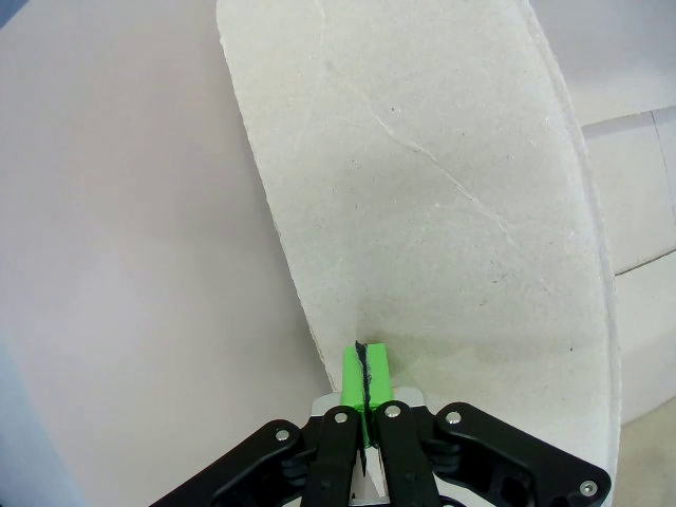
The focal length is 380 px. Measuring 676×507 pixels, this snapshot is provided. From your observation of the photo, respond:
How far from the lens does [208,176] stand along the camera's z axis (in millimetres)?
228

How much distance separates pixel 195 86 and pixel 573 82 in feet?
0.782

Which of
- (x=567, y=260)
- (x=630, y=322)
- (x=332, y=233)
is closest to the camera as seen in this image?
(x=567, y=260)

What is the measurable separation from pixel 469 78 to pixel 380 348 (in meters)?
0.101

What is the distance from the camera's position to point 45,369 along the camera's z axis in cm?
28.5

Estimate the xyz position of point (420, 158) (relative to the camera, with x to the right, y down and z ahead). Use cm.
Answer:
(2.9, -3.4, 12.6)

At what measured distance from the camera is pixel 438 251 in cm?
13.2

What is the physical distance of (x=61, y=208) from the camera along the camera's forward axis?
0.823 feet

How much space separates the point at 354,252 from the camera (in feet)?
0.473

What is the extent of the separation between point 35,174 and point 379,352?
0.315 metres

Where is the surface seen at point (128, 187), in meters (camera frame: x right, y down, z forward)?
(-0.145, -0.049, 0.238)

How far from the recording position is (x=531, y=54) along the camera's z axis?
103 mm

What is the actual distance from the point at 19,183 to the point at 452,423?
374 mm

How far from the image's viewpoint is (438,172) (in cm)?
12.5

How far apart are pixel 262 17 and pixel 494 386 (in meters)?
0.174

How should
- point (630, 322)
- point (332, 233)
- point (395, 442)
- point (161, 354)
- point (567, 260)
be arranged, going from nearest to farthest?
point (395, 442) < point (567, 260) < point (332, 233) < point (630, 322) < point (161, 354)

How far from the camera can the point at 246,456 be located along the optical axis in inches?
3.40

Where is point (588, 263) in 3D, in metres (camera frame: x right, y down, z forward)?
(0.088, 0.002, 0.112)

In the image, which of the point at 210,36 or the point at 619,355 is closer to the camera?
the point at 619,355

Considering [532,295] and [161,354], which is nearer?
[532,295]

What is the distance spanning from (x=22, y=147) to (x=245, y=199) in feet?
0.775

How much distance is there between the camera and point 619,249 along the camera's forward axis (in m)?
0.197

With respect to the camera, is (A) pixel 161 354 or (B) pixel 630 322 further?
(A) pixel 161 354
